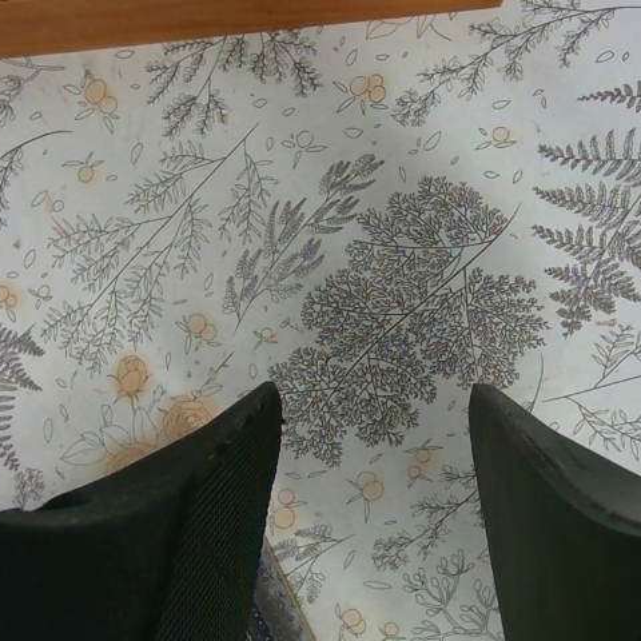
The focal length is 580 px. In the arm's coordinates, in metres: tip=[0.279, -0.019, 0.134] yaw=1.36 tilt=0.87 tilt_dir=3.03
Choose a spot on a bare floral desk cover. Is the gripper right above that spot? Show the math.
Bare floral desk cover: pixel (545, 199)
Spot straight below the gripper: (412, 362)
Error right in the image ≈ 0.063 m
Error up in the image ≈ 0.077 m
Image right, in the arm's axes = (cos(yaw), sin(yaw)) = (cos(1.36), sin(1.36)) = (0.209, 0.978)
Image up, in the arm's axes = (-sin(yaw), cos(yaw)) = (-0.978, 0.209)
Move = error right × image right + error up × image up = 0.063 × (0.209, 0.978) + 0.077 × (-0.978, 0.209) = (-0.062, 0.078) m
Target = tip + move = (0.279, -0.019) + (-0.062, 0.078) = (0.217, 0.059) m
Length of the move = √((-0.062)² + 0.078²) = 0.100 m
Lined up (within 0.02 m)? 0.100 ≥ 0.02, so no
